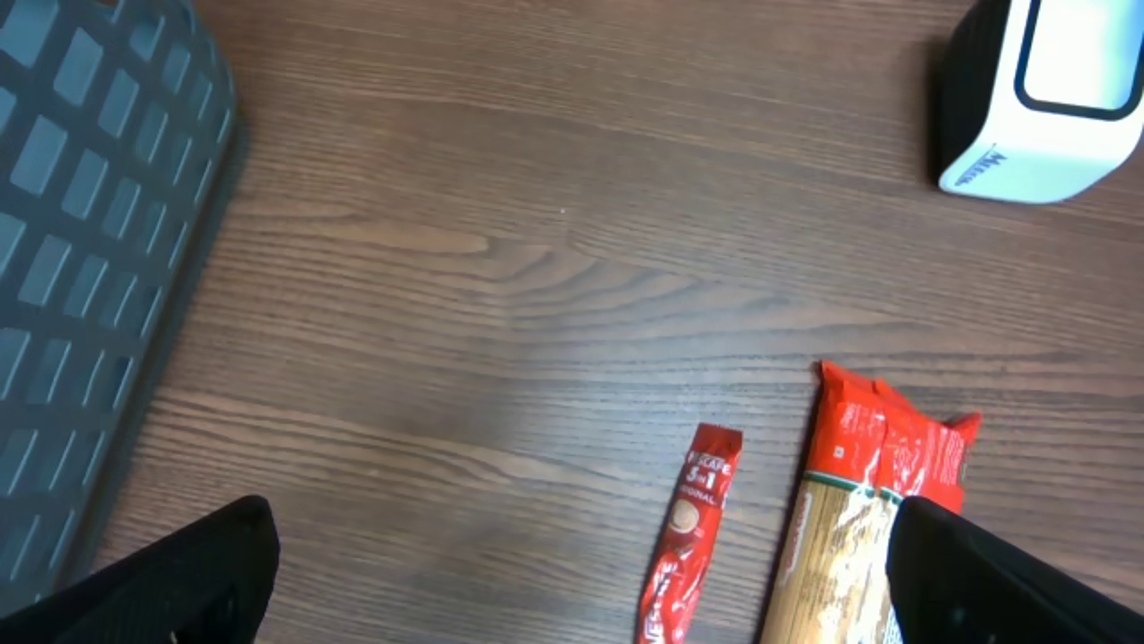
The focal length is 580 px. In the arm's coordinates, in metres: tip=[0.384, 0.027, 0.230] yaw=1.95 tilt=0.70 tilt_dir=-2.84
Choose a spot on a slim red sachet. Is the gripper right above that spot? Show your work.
Slim red sachet: at (669, 601)
Where the gripper would land: (544, 487)
Gap right in the image: about 0.066 m
Gap up in the image: about -0.058 m
Image right, in the arm's axes = (cos(yaw), sin(yaw)) = (cos(1.95), sin(1.95)) = (-0.370, 0.929)
Image up, in the arm's axes = (-sin(yaw), cos(yaw)) = (-0.929, -0.370)
Move = gap right * image right + gap up * image up = 0.066 * (-0.370, 0.929) + (-0.058) * (-0.929, -0.370) = (0.029, 0.083) m
New position = tip + move = (0.384, 0.027) + (0.029, 0.083) = (0.413, 0.110) m
Distance to move = sqrt(0.029^2 + 0.083^2) = 0.088 m
Lined up (within 0.02 m)? 0.088 >= 0.02, so no
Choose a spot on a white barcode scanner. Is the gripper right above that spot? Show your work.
White barcode scanner: at (1043, 81)
Where the gripper would land: (544, 487)
Gap right in the image: about 0.270 m
Gap up in the image: about 0.221 m
Image right, in the arm's axes = (cos(yaw), sin(yaw)) = (cos(1.95), sin(1.95)) = (-0.370, 0.929)
Image up, in the arm's axes = (-sin(yaw), cos(yaw)) = (-0.929, -0.370)
Move = gap right * image right + gap up * image up = 0.270 * (-0.370, 0.929) + 0.221 * (-0.929, -0.370) = (-0.305, 0.169) m
New position = tip + move = (0.384, 0.027) + (-0.305, 0.169) = (0.079, 0.196) m
Distance to move = sqrt((-0.305)^2 + 0.169^2) = 0.349 m
Lined up (within 0.02 m)? 0.349 >= 0.02, so no
